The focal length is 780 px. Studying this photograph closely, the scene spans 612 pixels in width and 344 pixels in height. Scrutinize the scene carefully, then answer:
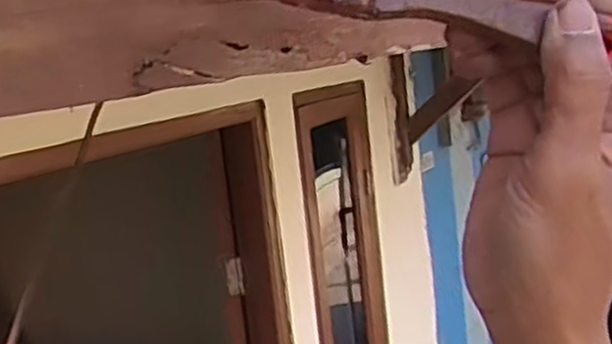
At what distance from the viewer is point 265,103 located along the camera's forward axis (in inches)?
76.63

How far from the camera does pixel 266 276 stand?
201.4cm

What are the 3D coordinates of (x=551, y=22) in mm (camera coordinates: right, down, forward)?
(80, -49, 261)

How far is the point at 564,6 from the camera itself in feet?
0.850

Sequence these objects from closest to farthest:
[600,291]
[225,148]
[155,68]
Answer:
[155,68]
[600,291]
[225,148]

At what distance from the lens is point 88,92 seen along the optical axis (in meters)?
0.220

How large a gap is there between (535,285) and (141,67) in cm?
14.9

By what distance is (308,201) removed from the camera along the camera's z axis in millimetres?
2149

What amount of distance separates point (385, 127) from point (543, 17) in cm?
227.3

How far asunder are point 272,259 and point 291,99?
1.363 feet

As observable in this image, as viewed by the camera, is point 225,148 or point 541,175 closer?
point 541,175

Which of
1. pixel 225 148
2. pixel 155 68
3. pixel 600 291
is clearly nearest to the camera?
pixel 155 68

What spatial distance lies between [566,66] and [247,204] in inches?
69.26

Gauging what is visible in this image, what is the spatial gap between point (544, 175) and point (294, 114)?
1.820 m

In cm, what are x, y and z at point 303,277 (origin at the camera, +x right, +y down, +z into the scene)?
(-0.9, 28.3, 210.4)

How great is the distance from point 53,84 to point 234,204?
1.815 m

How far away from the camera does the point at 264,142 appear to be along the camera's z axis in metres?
1.946

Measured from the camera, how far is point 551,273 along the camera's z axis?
264mm

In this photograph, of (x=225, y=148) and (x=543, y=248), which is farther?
(x=225, y=148)

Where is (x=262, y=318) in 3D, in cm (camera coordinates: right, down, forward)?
(-11.6, 38.5, 204.9)

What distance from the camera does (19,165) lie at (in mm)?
1217

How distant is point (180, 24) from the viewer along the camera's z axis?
25.1cm
